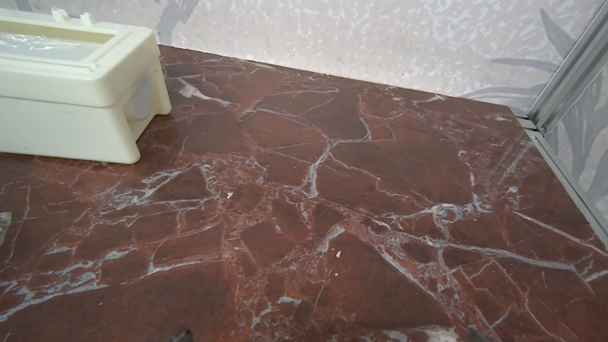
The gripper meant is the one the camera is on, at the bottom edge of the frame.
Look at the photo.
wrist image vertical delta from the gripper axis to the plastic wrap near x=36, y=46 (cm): up 9
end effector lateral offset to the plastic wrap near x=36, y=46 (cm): left 22
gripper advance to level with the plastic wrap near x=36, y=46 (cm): 16
